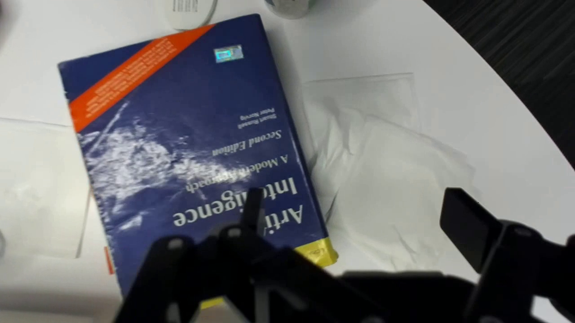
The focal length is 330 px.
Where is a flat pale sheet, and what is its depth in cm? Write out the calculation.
Location: (40, 188)
Endpoints: (45, 122), (45, 255)
Size in the image = 255 − 122 = 133 px
Physical size ≈ 12.8 cm
Distance from the camera = focal length × physical size / size in the image = 330 × 12.8 / 133 = 31.8 cm
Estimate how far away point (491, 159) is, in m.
0.366
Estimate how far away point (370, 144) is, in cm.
35.1
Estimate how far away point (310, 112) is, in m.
0.346
